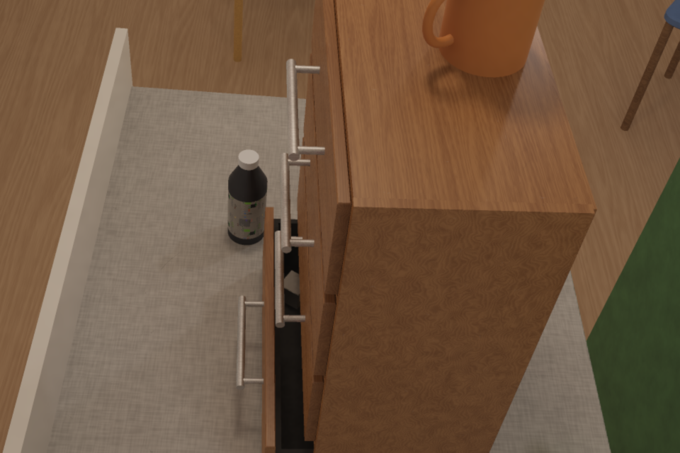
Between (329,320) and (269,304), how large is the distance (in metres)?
0.33

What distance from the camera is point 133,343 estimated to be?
131.3cm

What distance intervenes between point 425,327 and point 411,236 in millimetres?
135

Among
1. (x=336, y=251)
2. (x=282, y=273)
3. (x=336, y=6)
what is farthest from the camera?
(x=282, y=273)

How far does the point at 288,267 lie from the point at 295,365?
179 mm

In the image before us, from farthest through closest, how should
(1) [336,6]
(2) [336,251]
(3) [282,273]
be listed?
(3) [282,273] > (1) [336,6] > (2) [336,251]

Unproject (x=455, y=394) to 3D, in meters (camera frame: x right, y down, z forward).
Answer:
(0.122, 0.179, 0.981)

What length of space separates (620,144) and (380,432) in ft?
7.46

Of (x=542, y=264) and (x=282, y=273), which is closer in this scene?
(x=542, y=264)

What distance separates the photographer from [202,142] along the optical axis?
5.262 ft

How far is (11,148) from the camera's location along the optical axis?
2776 mm

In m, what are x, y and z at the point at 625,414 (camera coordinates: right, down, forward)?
(0.628, 0.414, 2.034)

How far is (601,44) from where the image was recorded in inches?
135.21

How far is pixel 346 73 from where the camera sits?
871mm

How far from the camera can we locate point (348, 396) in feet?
3.19

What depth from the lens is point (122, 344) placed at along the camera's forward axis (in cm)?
131.1

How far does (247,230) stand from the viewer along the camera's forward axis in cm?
143.1

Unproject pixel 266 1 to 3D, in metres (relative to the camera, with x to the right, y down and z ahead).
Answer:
(-0.271, -0.831, 3.412)

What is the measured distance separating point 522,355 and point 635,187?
2.15 metres

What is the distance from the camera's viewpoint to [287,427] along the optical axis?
1.23m

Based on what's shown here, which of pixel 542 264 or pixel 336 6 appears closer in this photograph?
pixel 542 264

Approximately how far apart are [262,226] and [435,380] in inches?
21.98

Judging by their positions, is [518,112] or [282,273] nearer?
[518,112]
